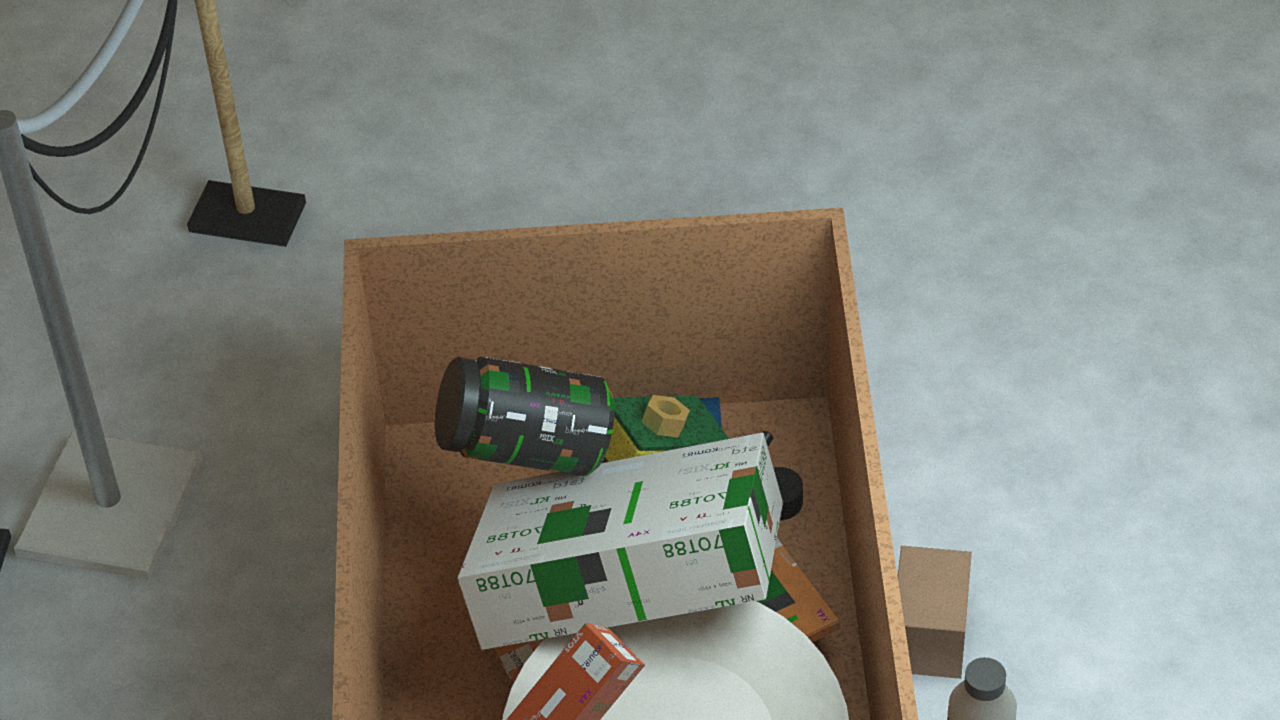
Order the nut at (x=665, y=416) and the spot at pixel (x=207, y=186) by distance to the camera: which is closest?
=> nut at (x=665, y=416)
Order the spot at pixel (x=770, y=94) and the spot at pixel (x=849, y=694) by distance to the camera: which is closest?
=> spot at pixel (x=849, y=694)
What's the range from the camera to the jar at (x=524, y=415) (m)? A rough figure will do.
=> 2.1
Can you measure the nut at (x=665, y=416) to the spot at pixel (x=770, y=94) (m)? A rough figure will do.
=> 0.5
Estimate how far from the lens the box at (x=624, y=542) is. In m, please. A rough figure will do.
=> 2.0
Camera distance of the spot at pixel (x=601, y=445) (m)? A rough figure will do.
=> 2.1
Please estimate how far the spot at pixel (x=207, y=186) lies from the box at (x=624, y=542). In m, please. A rough figure will do.
=> 0.7
From the camera, how far is the spot at pixel (x=509, y=683) (m)? A rough figure will do.
=> 2.2
